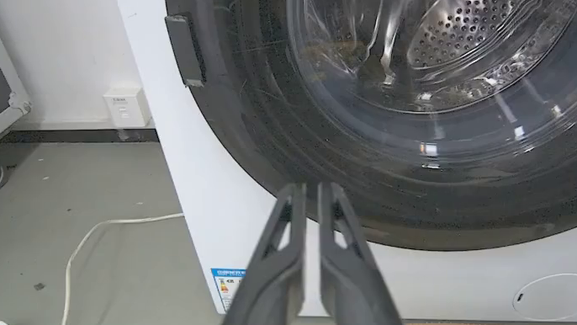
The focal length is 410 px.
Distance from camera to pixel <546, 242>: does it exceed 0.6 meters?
no
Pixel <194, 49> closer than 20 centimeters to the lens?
no
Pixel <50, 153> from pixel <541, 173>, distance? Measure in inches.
approx. 48.3 inches
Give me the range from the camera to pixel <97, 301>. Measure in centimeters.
approx. 75.1 centimeters
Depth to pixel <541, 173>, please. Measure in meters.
approx. 0.375 meters
